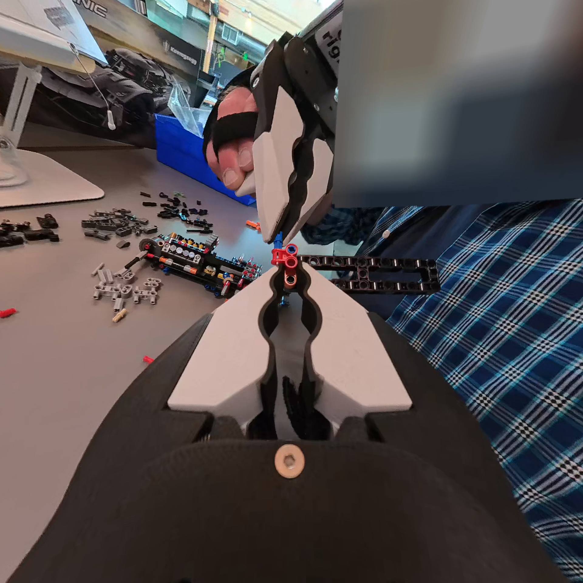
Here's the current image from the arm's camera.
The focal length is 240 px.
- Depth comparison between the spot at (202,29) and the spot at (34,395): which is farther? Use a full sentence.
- Between the spot at (34,395) and the spot at (202,29), the one that lies farther from the camera is the spot at (202,29).
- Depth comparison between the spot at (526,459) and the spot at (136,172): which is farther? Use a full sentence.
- In terms of distance to the camera, between the spot at (526,459) and the spot at (136,172) the larger belongs to the spot at (136,172).
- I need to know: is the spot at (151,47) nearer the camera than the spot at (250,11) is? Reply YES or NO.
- YES
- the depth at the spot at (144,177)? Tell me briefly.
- Measured from the camera, the spot at (144,177) is 20.8in away.
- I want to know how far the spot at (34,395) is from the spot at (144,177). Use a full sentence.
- The distance of the spot at (34,395) from the spot at (144,177) is about 19.5in.
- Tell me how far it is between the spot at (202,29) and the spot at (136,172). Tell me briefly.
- Straight-line distance, the spot at (202,29) to the spot at (136,172): 256.3in.
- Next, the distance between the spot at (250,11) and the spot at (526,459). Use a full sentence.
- The distance of the spot at (250,11) from the spot at (526,459) is about 284.8in.
